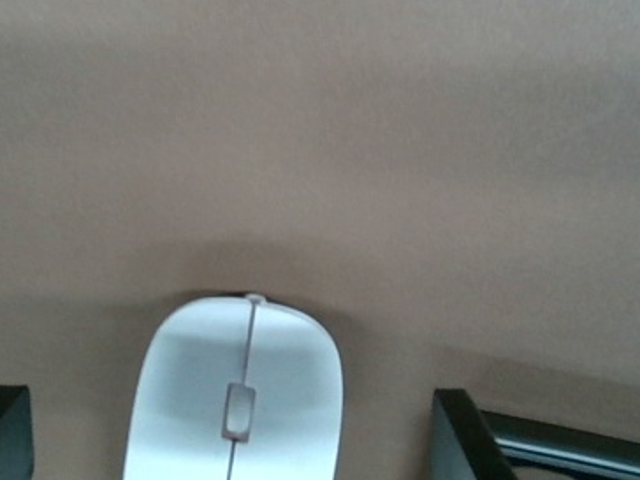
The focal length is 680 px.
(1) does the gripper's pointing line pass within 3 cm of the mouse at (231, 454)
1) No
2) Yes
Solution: 2)
